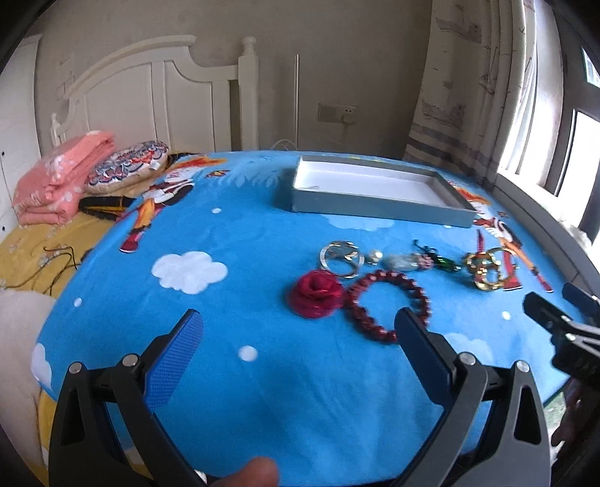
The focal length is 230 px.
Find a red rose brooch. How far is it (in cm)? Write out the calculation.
Pixel: (316, 294)
Opposite edges: (293, 311), (338, 280)
Span in pixels = √((338 - 293)² + (311 - 280)²) = 55 px
Physical span ≈ 4.5 cm
Distance from the camera = focal length × physical span / span in pixels = 230 × 4.5 / 55 = 18.8 cm
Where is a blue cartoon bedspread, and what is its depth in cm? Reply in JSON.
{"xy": [244, 240], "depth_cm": 26.1}
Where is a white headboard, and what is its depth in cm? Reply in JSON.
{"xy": [158, 94], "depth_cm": 75.5}
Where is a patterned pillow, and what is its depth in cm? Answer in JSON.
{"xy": [128, 167], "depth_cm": 58.3}
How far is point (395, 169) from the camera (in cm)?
42.1
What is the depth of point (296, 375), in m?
0.144
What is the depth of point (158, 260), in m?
0.230
